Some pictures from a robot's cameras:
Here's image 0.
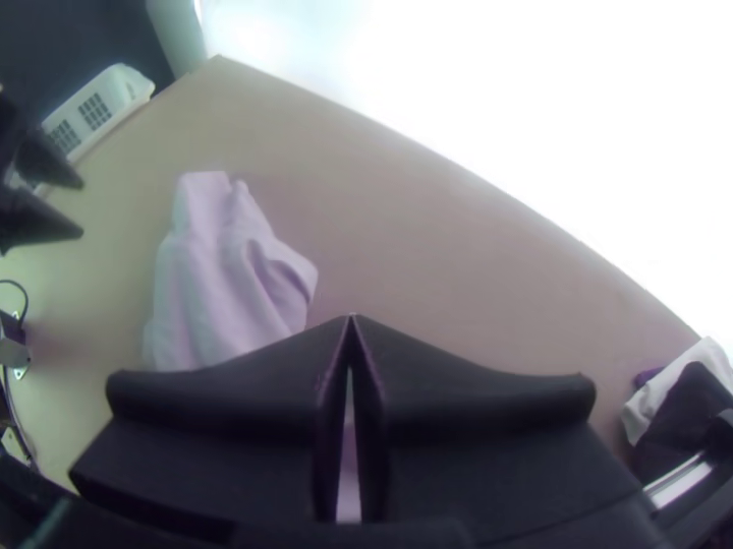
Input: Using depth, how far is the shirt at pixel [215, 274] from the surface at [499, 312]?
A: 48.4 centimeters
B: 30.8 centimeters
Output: B
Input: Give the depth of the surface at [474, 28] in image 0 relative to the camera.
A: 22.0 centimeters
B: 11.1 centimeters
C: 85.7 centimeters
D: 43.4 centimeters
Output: D
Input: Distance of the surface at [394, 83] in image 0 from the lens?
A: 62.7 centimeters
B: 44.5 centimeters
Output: A
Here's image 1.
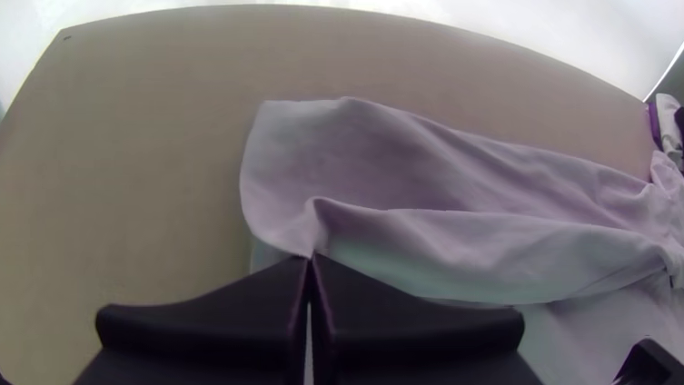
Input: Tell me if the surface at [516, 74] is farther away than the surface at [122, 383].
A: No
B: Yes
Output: B
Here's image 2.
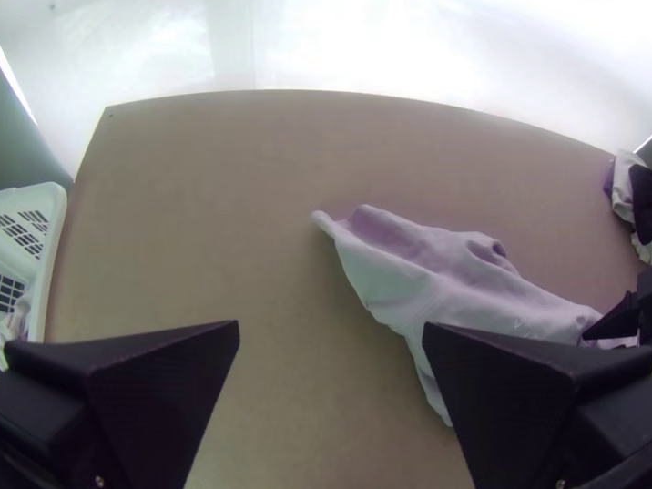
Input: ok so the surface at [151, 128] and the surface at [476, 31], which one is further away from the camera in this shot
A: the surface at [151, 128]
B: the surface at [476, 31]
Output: B
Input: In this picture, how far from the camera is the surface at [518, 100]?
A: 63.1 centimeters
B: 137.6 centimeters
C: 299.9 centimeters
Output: A
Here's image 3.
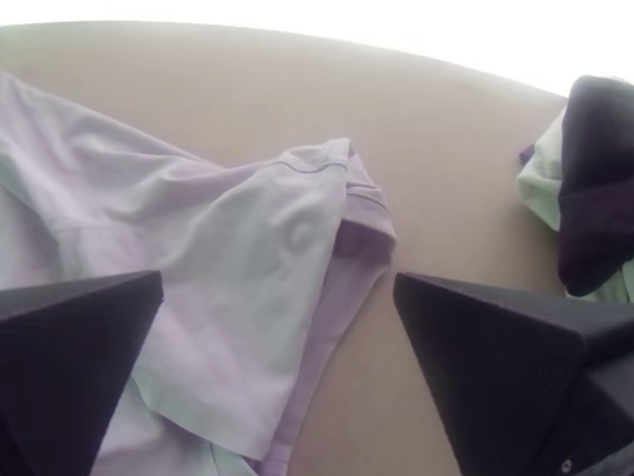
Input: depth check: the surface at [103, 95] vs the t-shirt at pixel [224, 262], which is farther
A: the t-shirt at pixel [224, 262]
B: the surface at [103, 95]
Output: B
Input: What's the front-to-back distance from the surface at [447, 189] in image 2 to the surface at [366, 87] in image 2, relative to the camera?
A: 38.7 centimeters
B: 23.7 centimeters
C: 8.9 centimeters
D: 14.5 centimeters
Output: B
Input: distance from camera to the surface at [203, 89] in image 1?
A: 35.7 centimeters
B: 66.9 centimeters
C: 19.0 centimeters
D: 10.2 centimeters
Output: C
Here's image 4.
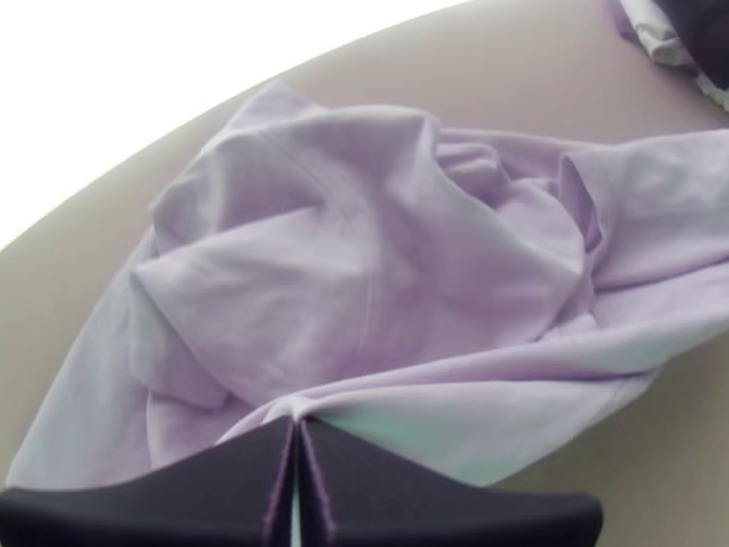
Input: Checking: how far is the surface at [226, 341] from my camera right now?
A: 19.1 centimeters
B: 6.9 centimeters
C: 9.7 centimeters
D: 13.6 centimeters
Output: A
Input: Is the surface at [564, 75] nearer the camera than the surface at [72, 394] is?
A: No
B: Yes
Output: A
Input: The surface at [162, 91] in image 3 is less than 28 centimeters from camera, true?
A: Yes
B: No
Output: B
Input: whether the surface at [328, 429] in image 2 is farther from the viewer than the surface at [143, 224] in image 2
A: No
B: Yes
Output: A
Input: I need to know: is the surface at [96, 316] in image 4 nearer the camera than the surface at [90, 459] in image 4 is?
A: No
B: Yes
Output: A
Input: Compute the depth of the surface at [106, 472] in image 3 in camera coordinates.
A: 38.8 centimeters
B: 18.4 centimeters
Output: B
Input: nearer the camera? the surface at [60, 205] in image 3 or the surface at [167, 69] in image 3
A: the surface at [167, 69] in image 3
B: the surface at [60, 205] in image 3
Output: B
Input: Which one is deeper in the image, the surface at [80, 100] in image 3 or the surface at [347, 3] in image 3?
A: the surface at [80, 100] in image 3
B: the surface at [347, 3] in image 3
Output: B
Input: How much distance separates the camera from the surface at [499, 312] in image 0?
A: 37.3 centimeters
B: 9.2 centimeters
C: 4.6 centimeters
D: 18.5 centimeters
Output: A
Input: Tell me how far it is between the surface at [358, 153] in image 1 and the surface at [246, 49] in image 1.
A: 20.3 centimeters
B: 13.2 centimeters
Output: B
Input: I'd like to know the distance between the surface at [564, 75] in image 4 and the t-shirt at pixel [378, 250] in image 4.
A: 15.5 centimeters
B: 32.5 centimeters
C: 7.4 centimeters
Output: B
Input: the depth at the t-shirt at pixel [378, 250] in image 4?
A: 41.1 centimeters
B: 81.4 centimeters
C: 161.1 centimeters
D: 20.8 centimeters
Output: D
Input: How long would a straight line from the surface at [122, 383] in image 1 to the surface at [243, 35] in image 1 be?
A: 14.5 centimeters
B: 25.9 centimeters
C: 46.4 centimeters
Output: B
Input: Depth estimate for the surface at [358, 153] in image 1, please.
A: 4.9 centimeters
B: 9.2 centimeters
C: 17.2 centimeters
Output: C
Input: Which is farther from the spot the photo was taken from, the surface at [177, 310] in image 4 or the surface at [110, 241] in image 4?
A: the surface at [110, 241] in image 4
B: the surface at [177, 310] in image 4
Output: A
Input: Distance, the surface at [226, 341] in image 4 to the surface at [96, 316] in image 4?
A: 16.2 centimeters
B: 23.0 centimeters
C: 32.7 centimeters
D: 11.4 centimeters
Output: D
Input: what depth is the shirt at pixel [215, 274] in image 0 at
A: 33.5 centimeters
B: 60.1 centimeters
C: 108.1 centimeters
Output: A
